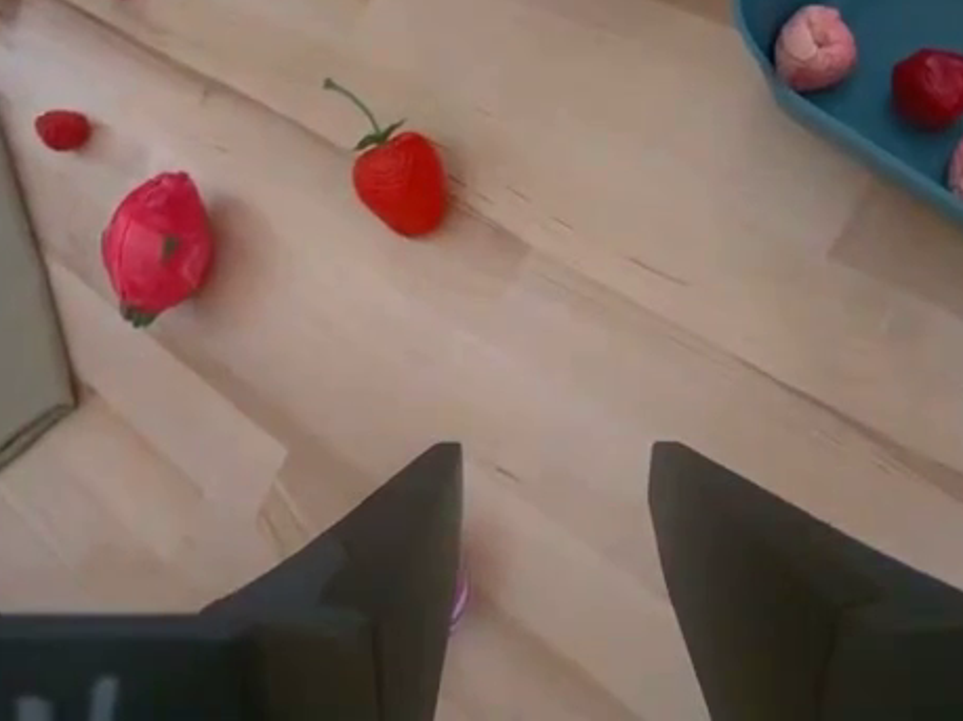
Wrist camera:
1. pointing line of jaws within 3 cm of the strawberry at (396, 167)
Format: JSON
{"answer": false}
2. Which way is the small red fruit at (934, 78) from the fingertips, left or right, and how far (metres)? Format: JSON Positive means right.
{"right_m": 0.125}
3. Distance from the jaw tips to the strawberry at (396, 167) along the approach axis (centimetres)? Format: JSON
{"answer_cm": 19.1}
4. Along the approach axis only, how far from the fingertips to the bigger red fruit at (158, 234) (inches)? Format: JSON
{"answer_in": 8.7}
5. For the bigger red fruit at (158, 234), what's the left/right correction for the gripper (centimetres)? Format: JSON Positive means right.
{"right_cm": -17.2}
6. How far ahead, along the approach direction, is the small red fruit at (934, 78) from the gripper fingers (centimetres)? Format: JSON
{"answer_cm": 13.2}
